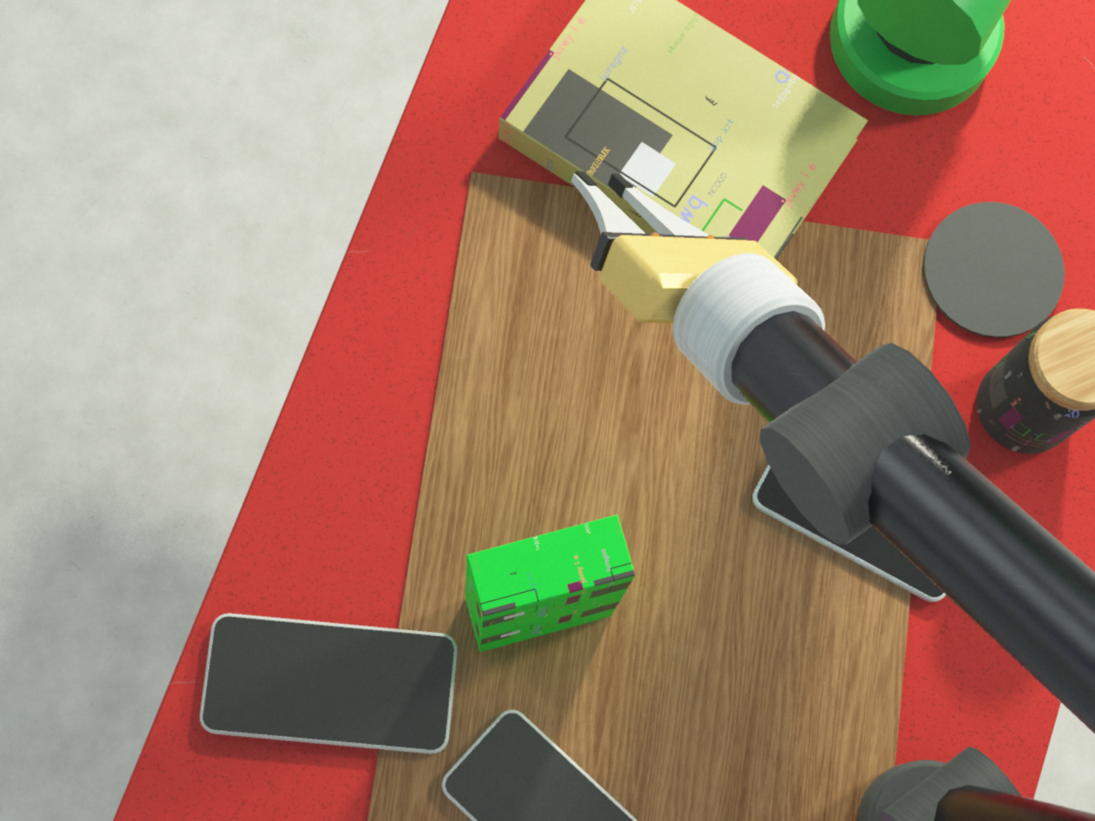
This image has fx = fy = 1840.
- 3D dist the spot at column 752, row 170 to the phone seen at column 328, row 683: 444 millimeters.
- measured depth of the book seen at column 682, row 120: 1258 millimeters.
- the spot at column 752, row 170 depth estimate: 1252 millimeters.
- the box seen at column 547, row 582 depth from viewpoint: 1039 millimeters.
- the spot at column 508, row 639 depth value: 1176 millimeters.
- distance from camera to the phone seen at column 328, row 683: 1181 millimeters.
